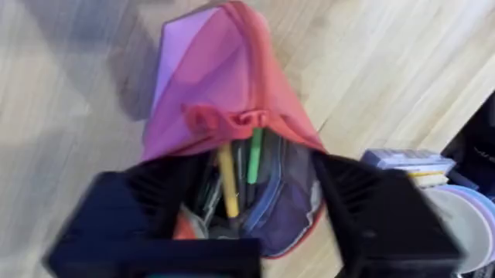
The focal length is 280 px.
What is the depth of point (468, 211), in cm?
36.4
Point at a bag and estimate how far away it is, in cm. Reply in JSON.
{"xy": [226, 96], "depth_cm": 16.9}
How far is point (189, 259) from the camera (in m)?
0.110
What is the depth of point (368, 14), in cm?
26.6
